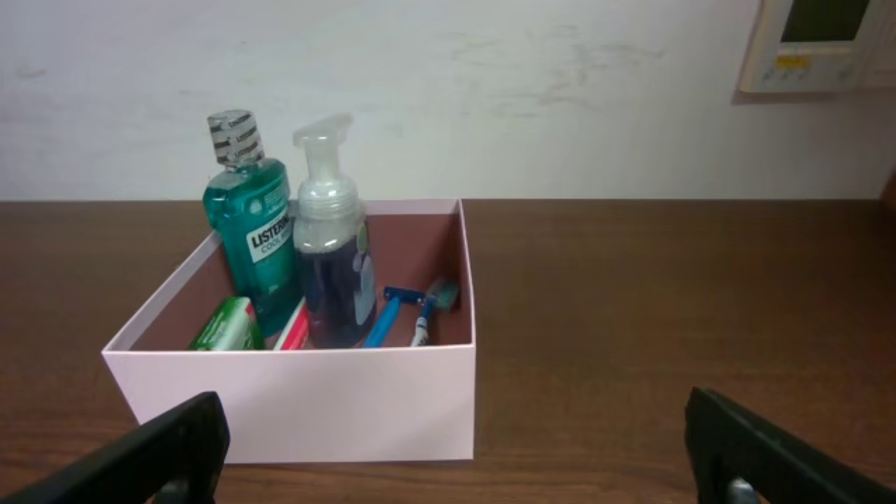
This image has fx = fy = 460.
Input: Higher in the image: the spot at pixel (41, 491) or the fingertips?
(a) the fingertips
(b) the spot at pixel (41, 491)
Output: a
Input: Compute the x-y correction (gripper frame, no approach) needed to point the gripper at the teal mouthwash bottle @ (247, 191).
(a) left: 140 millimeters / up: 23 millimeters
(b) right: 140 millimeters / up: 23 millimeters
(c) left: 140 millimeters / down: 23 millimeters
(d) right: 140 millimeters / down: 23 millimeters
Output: c
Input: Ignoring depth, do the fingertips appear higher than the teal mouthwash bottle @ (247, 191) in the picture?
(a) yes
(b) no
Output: b
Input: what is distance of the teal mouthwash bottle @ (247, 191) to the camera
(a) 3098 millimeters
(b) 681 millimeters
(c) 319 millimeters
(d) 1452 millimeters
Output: c
